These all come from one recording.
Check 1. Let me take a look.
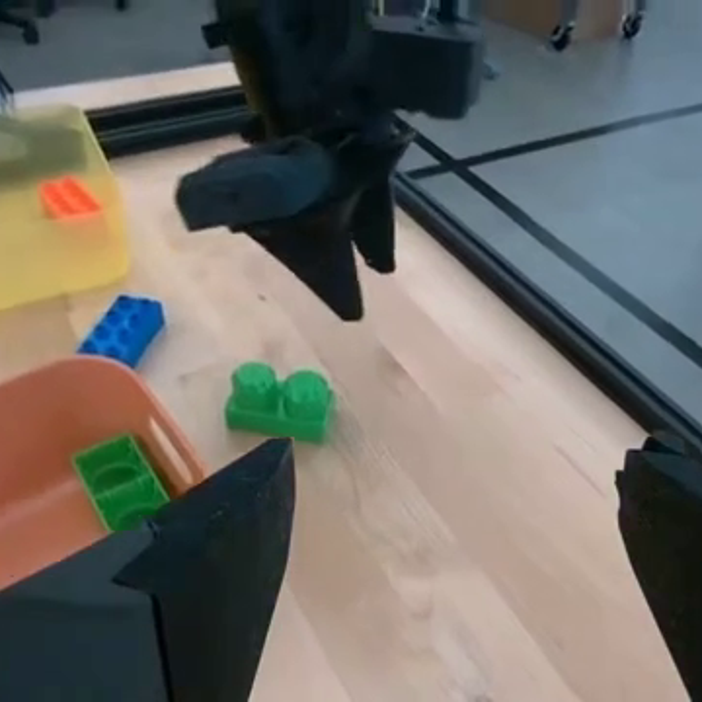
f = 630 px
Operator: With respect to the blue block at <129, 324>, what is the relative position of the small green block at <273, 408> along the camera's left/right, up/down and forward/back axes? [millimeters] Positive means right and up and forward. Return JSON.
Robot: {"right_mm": 102, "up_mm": -53, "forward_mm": -33}
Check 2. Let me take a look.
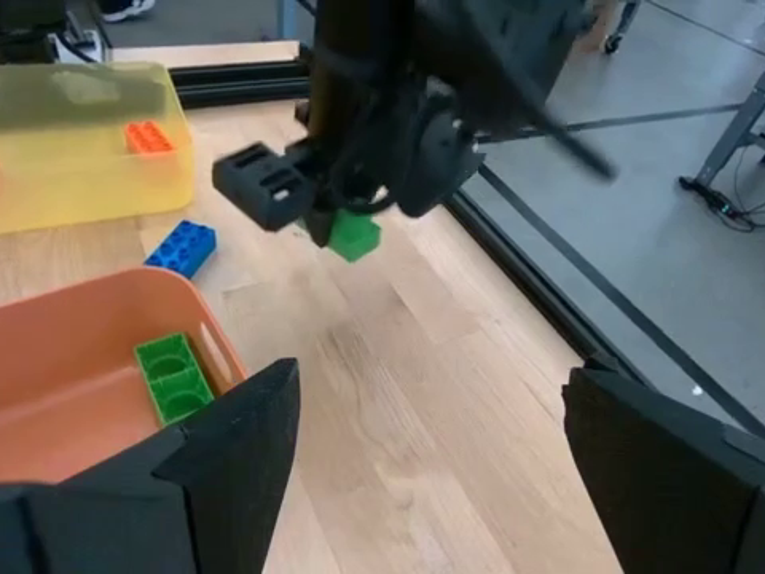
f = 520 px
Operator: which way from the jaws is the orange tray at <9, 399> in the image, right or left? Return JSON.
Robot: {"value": "left"}
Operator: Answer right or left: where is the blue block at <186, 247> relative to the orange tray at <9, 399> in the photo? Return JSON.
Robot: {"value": "right"}
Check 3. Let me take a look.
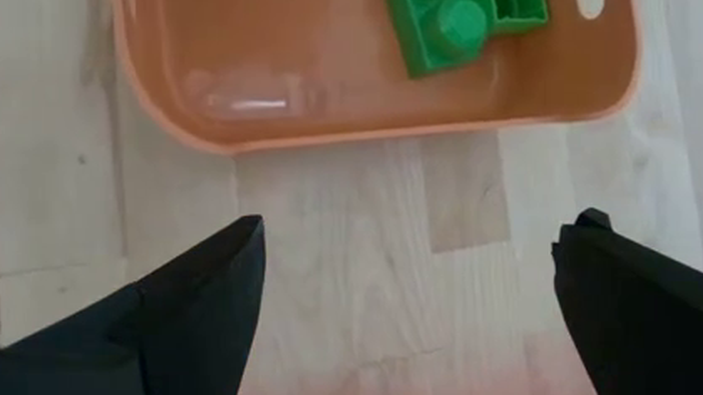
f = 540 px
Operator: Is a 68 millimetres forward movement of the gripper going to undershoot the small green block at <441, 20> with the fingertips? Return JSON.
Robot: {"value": true}
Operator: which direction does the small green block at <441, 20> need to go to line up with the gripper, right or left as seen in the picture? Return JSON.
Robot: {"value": "left"}
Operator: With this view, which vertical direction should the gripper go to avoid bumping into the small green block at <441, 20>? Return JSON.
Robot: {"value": "down"}
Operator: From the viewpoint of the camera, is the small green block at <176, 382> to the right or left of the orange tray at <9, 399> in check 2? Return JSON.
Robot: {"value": "right"}
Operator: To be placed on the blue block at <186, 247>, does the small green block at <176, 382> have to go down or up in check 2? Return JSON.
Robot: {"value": "up"}
